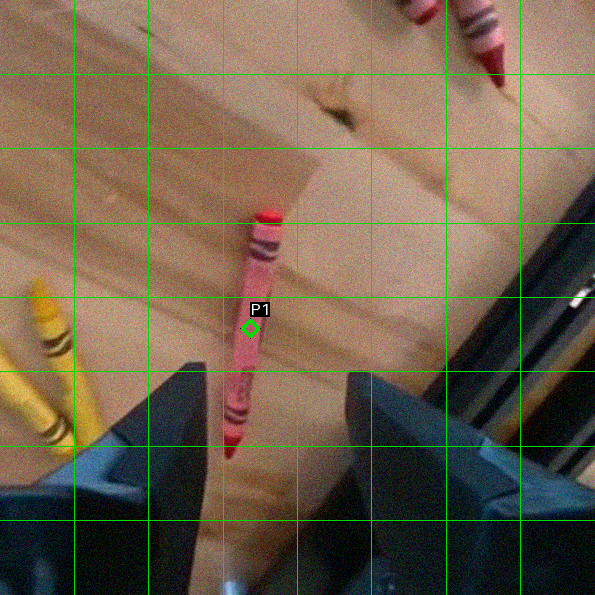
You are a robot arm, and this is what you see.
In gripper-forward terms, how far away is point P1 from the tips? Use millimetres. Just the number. 64
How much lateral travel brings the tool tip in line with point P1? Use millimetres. left 8
